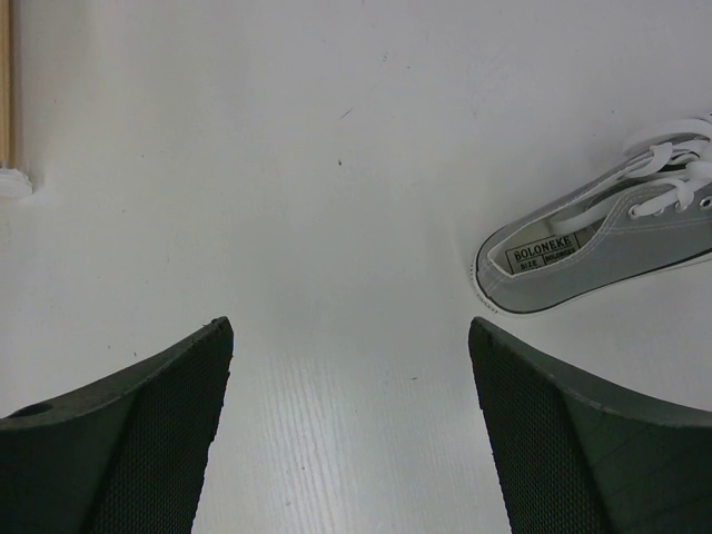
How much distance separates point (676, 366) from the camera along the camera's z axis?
0.957 feet

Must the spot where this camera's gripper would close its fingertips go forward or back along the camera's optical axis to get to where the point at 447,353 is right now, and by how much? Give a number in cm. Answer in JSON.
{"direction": "forward", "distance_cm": 17.5}

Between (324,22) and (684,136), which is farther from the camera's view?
(324,22)

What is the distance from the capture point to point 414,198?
1.160ft

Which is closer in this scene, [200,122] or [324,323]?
[324,323]

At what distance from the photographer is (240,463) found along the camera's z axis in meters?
0.339

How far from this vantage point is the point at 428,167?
0.356m

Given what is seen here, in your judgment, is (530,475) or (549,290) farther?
(549,290)

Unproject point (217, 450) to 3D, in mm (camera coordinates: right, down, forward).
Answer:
(-109, 145, 346)

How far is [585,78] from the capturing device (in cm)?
34.5

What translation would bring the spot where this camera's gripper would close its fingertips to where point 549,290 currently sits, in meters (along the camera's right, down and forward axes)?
(0.126, -0.006, 0.127)

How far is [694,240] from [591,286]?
2.65 inches

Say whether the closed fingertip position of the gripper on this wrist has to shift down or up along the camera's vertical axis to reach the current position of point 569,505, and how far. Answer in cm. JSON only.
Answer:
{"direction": "down", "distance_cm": 2.4}

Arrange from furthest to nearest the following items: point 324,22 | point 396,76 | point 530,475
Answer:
1. point 324,22
2. point 396,76
3. point 530,475

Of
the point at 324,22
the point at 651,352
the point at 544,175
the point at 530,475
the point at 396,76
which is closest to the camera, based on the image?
the point at 530,475

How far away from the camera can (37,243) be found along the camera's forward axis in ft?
1.390

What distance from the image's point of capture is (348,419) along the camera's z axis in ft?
1.080

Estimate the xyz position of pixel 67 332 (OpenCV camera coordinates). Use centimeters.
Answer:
(-26.4, 5.9, 39.6)

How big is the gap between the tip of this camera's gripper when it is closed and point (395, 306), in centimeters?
19.3

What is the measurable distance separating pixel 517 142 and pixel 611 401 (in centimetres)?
30.6

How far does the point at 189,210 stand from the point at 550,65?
0.333 m

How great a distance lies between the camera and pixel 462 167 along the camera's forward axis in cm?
35.1

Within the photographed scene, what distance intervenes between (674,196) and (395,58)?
0.810 ft

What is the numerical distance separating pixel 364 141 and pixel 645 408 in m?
0.331

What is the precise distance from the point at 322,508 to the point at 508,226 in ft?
0.803

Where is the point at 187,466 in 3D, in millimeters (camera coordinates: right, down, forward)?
(-42, 50, 110)

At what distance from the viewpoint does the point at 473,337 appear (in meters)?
0.146
